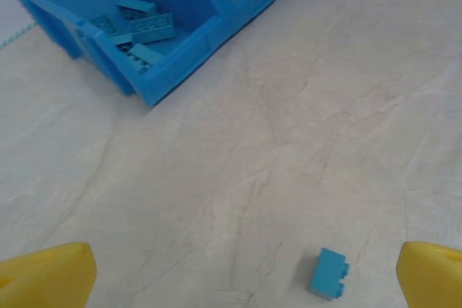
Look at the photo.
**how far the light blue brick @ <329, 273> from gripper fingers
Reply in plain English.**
The gap is 16 centimeters.

